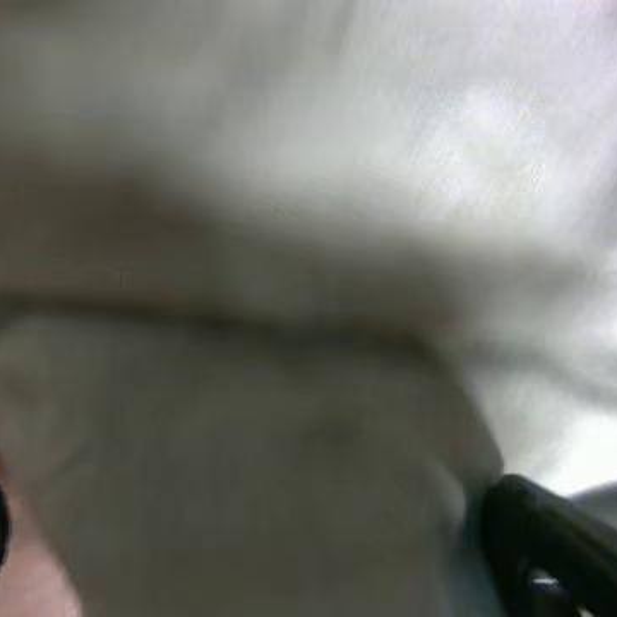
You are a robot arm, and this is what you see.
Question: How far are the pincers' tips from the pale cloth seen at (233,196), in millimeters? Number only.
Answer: 62

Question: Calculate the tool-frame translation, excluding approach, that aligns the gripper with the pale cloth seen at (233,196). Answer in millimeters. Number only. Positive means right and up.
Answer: (-2, 42)

